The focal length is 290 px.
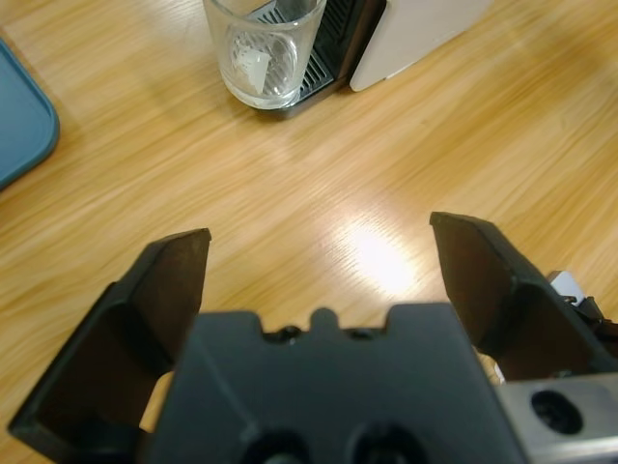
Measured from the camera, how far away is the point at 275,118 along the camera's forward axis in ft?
0.848

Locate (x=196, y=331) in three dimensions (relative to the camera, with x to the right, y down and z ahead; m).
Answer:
(-0.023, 0.015, 0.055)

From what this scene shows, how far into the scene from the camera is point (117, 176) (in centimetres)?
22.7

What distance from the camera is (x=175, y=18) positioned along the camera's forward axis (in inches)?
9.68

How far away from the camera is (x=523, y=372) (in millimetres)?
78

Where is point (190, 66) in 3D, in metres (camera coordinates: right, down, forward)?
(-0.108, -0.159, 0.246)

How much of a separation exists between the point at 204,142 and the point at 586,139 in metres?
0.434

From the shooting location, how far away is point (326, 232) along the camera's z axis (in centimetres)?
26.1

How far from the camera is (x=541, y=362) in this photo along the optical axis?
0.237 ft

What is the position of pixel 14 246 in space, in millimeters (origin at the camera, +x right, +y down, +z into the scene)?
(-225, -3, 207)

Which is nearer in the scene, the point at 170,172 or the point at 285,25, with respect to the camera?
the point at 285,25

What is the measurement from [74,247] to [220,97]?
169 millimetres

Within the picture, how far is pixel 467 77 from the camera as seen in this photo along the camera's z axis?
308 millimetres

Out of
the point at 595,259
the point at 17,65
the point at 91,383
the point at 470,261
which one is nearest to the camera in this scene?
the point at 91,383

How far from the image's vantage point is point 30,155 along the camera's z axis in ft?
0.691

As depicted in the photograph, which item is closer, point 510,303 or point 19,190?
point 510,303

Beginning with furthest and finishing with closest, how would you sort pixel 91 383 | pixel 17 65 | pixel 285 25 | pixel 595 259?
1. pixel 595 259
2. pixel 17 65
3. pixel 285 25
4. pixel 91 383

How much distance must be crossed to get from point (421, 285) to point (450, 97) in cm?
20.1

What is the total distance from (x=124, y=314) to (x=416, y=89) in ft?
1.061

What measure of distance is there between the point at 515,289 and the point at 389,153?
0.763ft

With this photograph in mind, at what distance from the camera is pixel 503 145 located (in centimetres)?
31.0

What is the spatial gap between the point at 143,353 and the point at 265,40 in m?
0.169

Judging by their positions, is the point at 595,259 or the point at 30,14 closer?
the point at 30,14
